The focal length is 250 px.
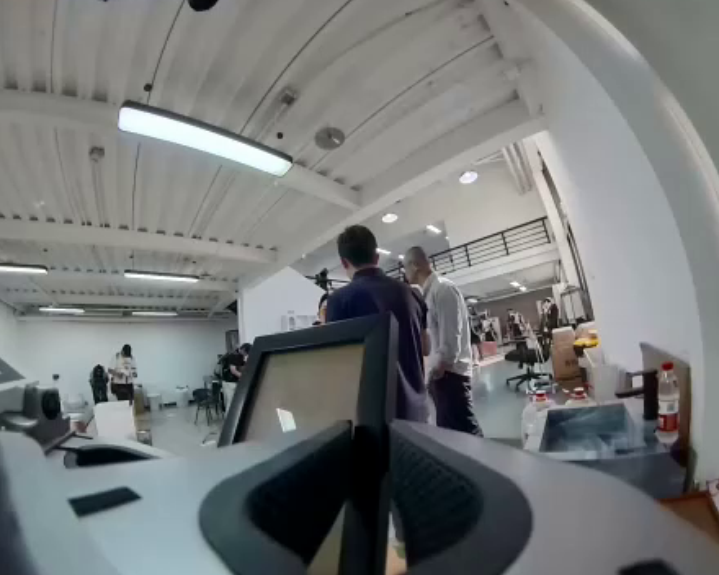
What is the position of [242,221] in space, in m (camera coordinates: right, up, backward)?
(-1.515, 0.868, -3.021)

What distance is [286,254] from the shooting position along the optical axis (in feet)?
12.444

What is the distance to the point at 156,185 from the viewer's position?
6.567ft

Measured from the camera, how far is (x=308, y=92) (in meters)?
1.487

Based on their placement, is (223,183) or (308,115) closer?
(308,115)

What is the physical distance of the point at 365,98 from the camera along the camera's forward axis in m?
1.595

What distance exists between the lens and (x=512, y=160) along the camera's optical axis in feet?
16.691

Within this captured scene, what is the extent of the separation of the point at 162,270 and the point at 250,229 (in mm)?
2274

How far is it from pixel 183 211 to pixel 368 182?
217.0 cm

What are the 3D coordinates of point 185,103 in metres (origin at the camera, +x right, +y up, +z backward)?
(-1.218, 1.295, -1.319)

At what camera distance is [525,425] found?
1.355 metres

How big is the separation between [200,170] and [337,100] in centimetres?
141.6

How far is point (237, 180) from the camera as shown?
2267 mm

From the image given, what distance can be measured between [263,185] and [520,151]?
18.235ft

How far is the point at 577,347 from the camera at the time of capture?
87.61 inches

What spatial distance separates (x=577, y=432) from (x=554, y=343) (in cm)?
250.7

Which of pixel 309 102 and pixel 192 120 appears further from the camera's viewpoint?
pixel 309 102

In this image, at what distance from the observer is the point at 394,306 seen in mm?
1002

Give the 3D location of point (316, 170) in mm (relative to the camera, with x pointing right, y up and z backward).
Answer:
(-432, 1161, -2330)

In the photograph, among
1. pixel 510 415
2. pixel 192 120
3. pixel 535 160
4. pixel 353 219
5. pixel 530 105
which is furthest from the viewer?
pixel 535 160

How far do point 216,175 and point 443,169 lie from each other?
2.150 meters

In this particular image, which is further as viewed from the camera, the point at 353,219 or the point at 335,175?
the point at 353,219

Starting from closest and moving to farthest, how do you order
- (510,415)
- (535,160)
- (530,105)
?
(530,105) < (510,415) < (535,160)
